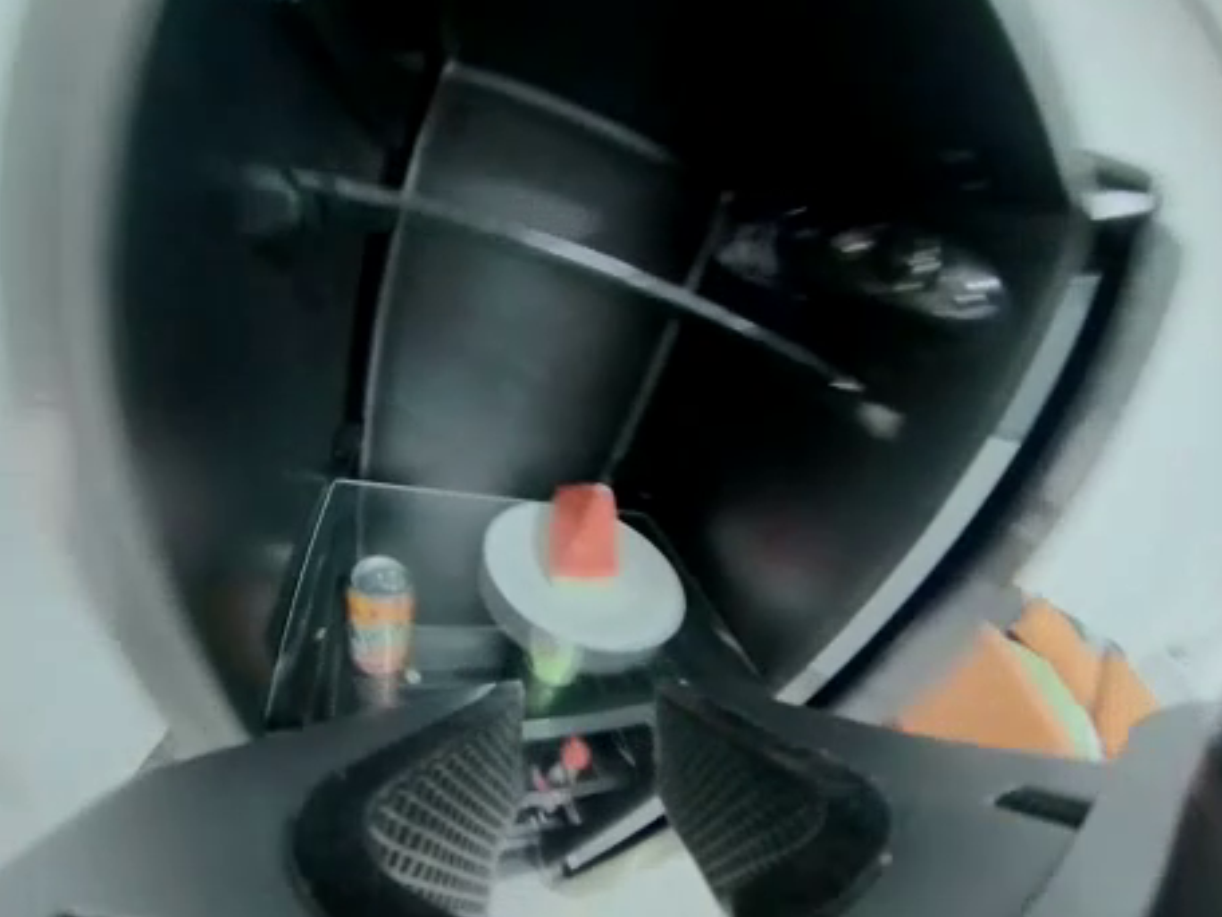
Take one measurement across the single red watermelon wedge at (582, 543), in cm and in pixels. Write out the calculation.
Physical span ≈ 6.6 cm
Endpoints: (582, 483), (582, 580)
Span in pixels = 580 - 483 = 97 px
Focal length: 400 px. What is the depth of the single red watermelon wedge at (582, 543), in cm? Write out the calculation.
Distance = focal length × physical span / span in pixels = 400 × 6.6 / 97 = 27.2 cm
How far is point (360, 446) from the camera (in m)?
0.351
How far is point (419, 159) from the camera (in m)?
0.248
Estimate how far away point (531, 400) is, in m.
0.394
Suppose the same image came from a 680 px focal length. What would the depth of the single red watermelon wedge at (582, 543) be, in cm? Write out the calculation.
Distance = focal length × physical span / span in pixels = 680 × 6.6 / 97 = 46.3 cm
